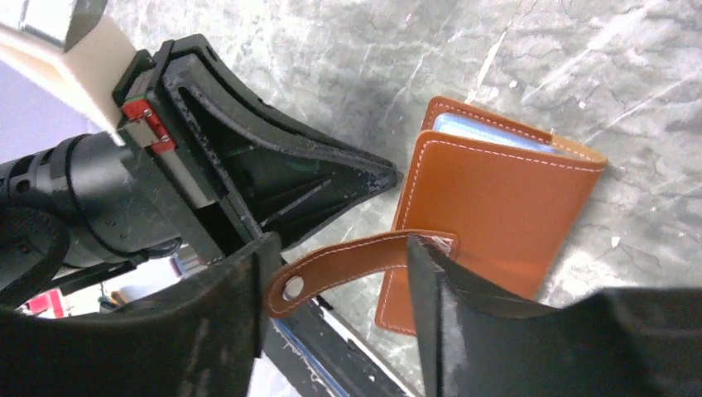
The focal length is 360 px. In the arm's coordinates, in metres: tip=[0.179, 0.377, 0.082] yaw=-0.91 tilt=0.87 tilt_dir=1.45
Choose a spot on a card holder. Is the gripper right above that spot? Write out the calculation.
Card holder: pixel (501, 179)
Where the gripper would land: (343, 241)
Error right in the picture ~ 0.047 m
Error up in the picture ~ 0.027 m
Picture right, in the arm's axes = (cos(yaw), sin(yaw)) = (cos(-0.91), sin(-0.91)) = (0.614, -0.790)
Picture up, in the arm's axes = (-sin(yaw), cos(yaw)) = (0.790, 0.614)
Move = error right * picture right + error up * picture up = 0.047 * (0.614, -0.790) + 0.027 * (0.790, 0.614) = (0.050, -0.021) m
Target = tip + move = (0.179, 0.377) + (0.050, -0.021) = (0.229, 0.356) m
Length of the move = sqrt(0.050**2 + (-0.021)**2) = 0.054 m
Lined up (within 0.02 m)? 0.054 >= 0.02, so no
